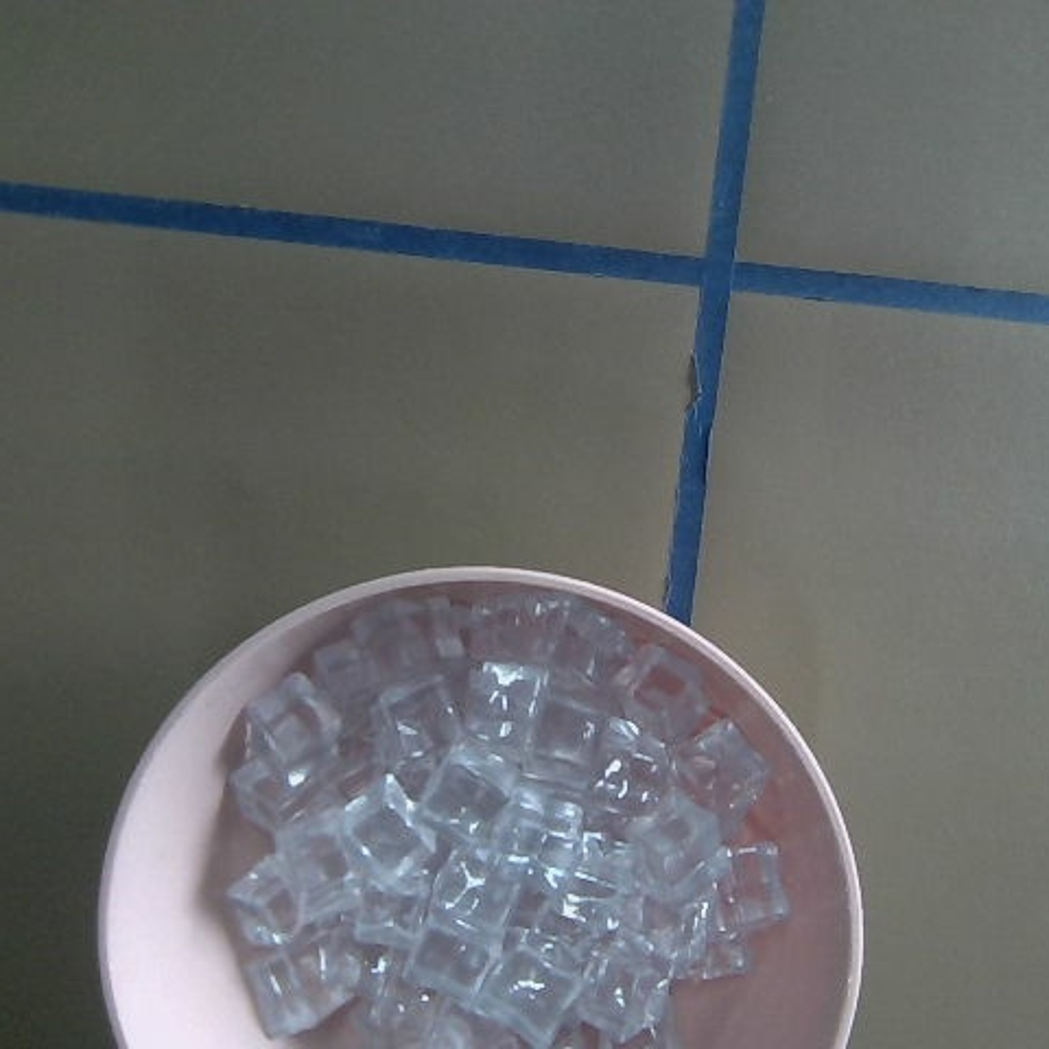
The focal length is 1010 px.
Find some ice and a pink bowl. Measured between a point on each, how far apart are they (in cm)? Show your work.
Ice: at (724, 774), depth: about 30.3 cm
Pink bowl: at (175, 993), depth: about 28.7 cm
Offset across the image: about 16.8 cm
Depth offset = 30.3 - 28.7 = 1.6 cm
Straight-line distance = sqrt(offset across the image^2 + depth offset^2) = sqrt(16.8^2 + 1.6^2) = 16.9 cm
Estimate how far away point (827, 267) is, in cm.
34.9
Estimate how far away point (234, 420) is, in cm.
35.3
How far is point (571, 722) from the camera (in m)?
0.305
